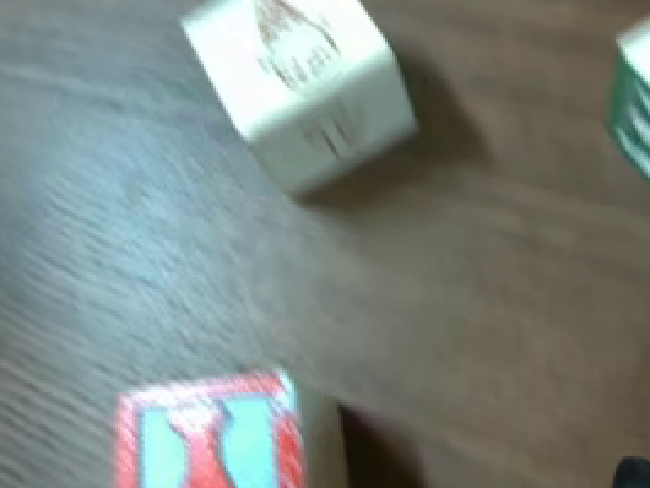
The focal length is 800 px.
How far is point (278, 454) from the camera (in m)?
0.117
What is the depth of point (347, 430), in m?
0.145
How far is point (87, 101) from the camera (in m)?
0.190
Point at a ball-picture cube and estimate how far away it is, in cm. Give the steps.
Location: (285, 35)
Opposite edges: (228, 116), (375, 28)
Apparent size = √((375 − 228)² + (116 − 28)²) = 171 px
Real size ≈ 3.0 cm
Depth = focal length × real size ÷ apparent size = 800 × 3.0 ÷ 171 = 14.0 cm
